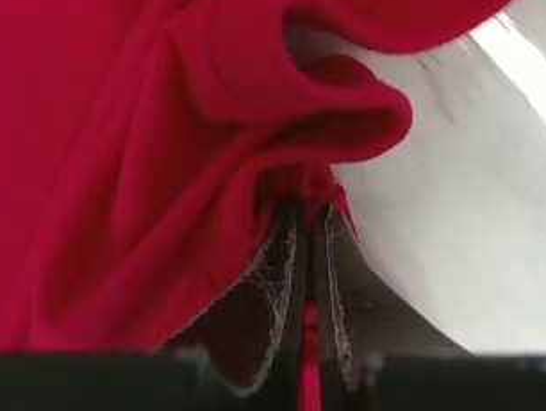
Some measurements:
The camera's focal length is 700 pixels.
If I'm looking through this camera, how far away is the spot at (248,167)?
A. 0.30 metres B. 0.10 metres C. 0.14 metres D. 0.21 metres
C
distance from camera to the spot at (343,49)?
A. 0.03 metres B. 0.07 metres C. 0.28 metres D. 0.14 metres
D
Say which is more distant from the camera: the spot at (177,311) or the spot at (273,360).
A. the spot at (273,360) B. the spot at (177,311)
B
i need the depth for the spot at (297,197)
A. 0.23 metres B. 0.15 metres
B
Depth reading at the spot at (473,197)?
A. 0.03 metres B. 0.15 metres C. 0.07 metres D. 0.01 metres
B
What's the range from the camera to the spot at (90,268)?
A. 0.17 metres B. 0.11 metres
A
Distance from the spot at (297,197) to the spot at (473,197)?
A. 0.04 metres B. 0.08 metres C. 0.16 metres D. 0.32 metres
A
